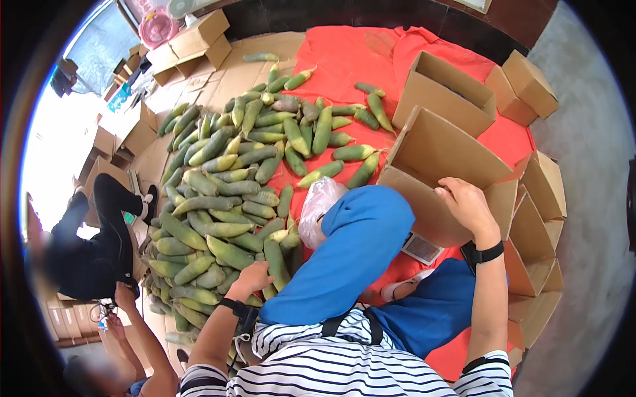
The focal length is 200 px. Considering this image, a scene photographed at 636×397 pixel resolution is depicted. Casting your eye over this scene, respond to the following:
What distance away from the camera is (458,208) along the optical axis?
0.317m

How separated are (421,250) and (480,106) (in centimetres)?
63.4

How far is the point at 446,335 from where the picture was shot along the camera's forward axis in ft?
0.987

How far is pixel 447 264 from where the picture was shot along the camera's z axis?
0.487 meters

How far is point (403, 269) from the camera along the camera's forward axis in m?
0.709

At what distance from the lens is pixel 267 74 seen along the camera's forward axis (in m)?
1.004

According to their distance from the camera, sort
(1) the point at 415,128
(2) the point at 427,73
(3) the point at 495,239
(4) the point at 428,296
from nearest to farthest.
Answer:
(3) the point at 495,239, (4) the point at 428,296, (1) the point at 415,128, (2) the point at 427,73

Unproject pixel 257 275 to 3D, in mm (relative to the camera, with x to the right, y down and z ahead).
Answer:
(-180, 165, 446)

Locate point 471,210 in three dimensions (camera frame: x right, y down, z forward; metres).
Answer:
(0.240, 0.006, 0.296)

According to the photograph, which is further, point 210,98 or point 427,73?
point 210,98

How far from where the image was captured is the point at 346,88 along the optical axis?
0.905 meters

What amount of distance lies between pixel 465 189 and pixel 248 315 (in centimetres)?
51.7

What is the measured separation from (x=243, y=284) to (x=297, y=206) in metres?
0.428

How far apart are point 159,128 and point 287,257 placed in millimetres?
1244

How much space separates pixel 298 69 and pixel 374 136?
0.613 metres

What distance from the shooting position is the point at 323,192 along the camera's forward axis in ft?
2.268

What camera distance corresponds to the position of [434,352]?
2.247 ft

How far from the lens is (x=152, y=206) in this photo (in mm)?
801

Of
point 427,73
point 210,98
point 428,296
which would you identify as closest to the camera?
point 428,296

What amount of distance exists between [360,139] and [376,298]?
2.136 ft

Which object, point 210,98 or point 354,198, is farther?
point 210,98

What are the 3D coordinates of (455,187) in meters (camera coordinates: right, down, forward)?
(0.229, -0.036, 0.329)
